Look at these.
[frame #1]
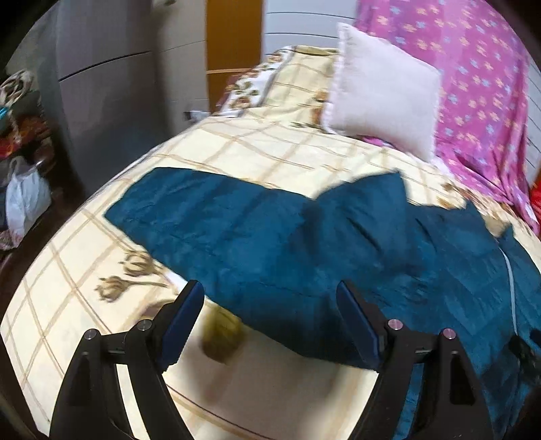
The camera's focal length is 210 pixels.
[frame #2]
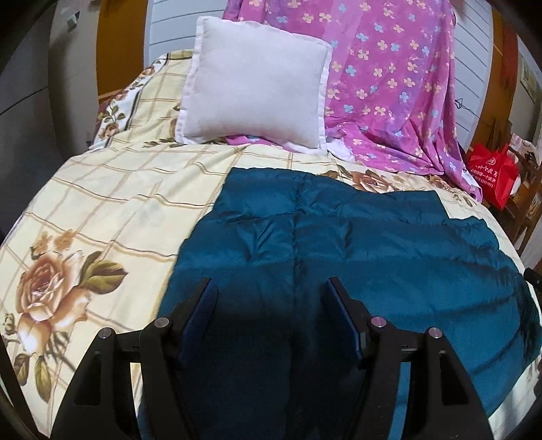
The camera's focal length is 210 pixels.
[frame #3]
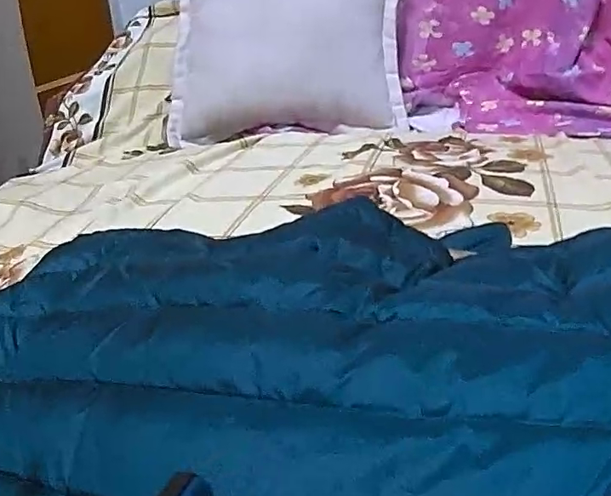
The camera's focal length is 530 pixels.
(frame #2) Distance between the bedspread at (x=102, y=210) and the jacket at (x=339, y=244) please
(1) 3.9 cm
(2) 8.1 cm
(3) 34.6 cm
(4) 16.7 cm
3
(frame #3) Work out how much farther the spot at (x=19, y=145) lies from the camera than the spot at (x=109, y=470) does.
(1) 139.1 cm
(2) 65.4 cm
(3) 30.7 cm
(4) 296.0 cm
1
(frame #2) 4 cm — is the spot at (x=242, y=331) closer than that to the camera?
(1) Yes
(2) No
2
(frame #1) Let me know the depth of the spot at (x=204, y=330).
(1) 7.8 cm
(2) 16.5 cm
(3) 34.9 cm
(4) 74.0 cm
2
